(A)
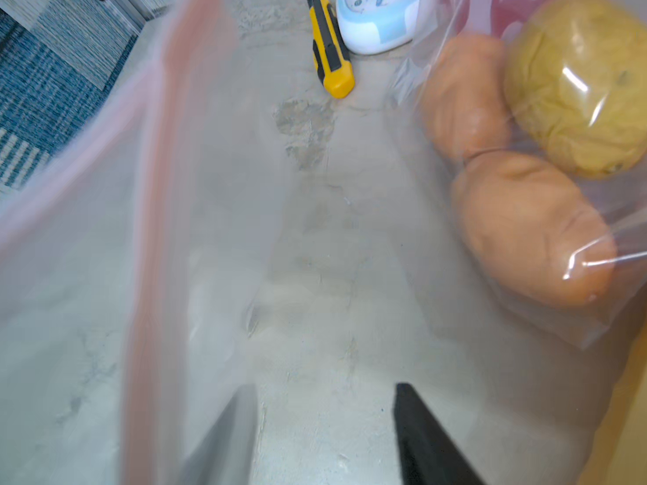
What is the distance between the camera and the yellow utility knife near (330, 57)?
Its depth is about 30.0 centimetres.

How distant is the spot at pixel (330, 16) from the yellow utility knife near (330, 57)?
I'd say 6.6 centimetres.

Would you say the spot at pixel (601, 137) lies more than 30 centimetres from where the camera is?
no

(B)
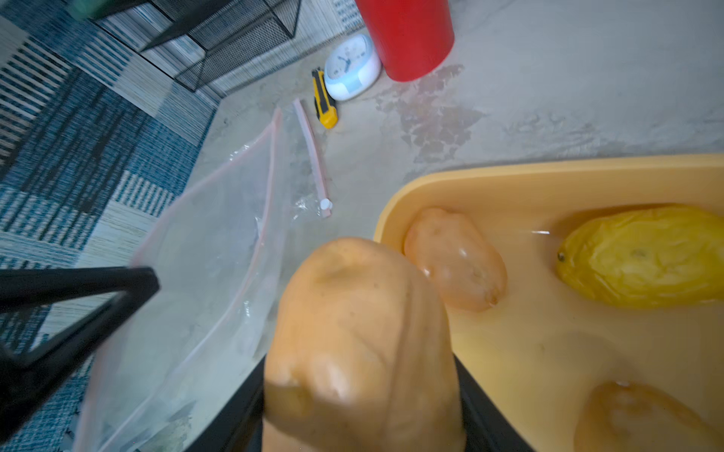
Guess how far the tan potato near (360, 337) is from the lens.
It's 6.9 centimetres away.

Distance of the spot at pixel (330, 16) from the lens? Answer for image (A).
Estimated at 32.8 centimetres.

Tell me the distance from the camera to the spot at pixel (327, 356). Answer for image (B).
Approximately 6.7 centimetres.

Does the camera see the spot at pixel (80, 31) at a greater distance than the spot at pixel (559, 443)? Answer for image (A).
yes

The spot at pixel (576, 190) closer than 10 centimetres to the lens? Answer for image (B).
no

